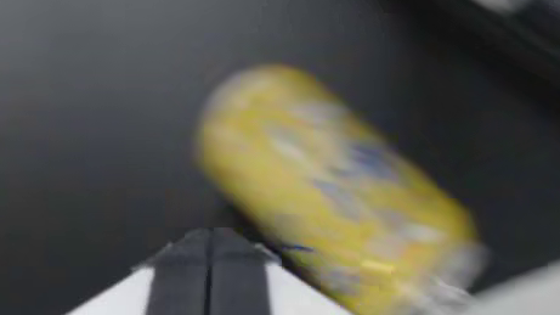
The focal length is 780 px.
What width must the gripper clear to close on the can?

My estimate is 0.067 meters.

